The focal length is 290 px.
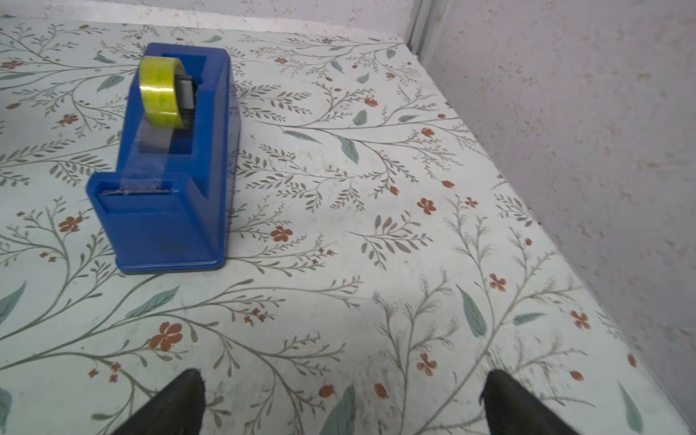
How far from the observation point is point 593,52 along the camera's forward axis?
27.6cm

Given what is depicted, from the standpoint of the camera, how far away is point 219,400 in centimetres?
15.1

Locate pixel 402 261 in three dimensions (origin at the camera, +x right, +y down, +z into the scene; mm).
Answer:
(41, 31, 220)

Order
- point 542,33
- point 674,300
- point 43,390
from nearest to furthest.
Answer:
point 43,390 < point 674,300 < point 542,33

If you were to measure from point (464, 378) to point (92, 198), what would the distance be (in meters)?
0.222

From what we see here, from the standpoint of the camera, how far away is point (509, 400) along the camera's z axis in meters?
0.083

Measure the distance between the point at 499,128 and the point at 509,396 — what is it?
14.48 inches

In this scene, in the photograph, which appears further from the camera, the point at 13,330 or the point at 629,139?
the point at 629,139

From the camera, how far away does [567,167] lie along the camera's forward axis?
304 mm

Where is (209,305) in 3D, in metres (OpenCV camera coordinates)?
(-0.086, 0.051, 0.179)

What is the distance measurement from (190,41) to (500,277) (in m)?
0.423

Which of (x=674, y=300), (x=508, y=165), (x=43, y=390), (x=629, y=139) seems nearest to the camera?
(x=43, y=390)

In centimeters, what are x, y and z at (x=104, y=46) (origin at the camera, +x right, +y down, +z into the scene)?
(-27.3, -17.8, 32.5)

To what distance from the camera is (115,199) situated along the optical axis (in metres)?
0.141

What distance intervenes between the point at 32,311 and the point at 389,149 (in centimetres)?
28.3

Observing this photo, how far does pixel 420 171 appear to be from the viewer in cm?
28.6

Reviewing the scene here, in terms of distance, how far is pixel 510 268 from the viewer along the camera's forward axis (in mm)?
234

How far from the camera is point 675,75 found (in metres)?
0.225

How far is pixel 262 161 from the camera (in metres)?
0.259

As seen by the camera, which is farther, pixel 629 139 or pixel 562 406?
pixel 629 139

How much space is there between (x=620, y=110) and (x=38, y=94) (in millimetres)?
521

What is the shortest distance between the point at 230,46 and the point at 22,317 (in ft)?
1.088

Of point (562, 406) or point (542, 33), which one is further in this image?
point (542, 33)
